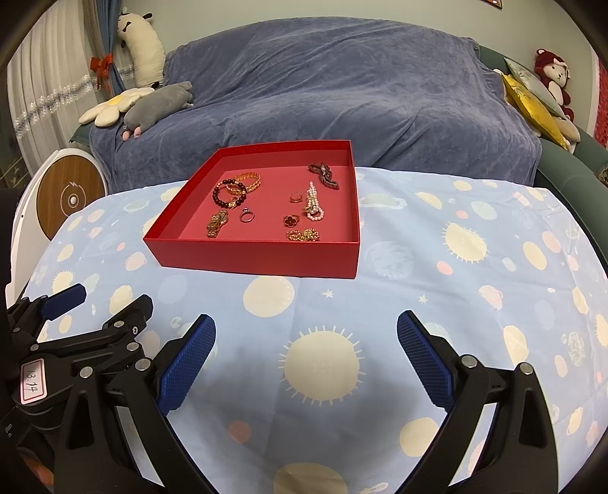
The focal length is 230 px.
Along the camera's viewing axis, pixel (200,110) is 90.6 cm out.
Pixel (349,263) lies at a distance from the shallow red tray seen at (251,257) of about 9.2 cm.
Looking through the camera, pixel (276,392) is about 15.7 cm away.
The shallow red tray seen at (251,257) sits 22.0 cm from the camera.
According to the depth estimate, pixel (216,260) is 23.1 cm from the camera.
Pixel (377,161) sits 76.1 cm from the camera.
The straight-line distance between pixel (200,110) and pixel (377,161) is 84.8 cm.
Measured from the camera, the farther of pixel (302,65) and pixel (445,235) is pixel (302,65).
